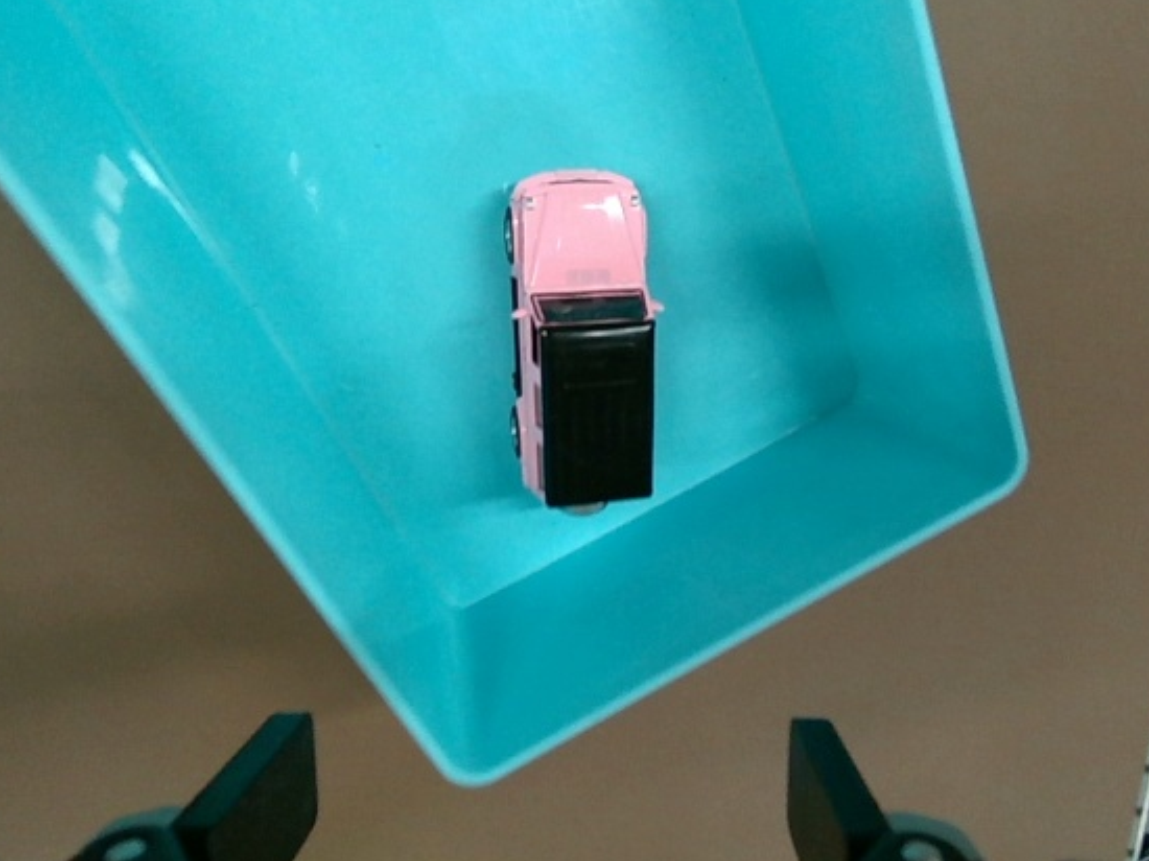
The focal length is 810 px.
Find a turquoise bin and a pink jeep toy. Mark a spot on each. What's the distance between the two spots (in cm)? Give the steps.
Turquoise bin: at (859, 253), depth: about 31.6 cm
Pink jeep toy: at (581, 335), depth: about 28.3 cm
Difference across the image: about 11.4 cm
Depth difference = 31.6 - 28.3 = 3.3 cm
Straight-line distance = sqrt(difference across the image^2 + depth difference^2) = sqrt(11.4^2 + 3.3^2) = 11.9 cm
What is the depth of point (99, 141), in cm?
24.4
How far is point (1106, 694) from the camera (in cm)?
49.8
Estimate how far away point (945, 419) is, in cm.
31.3
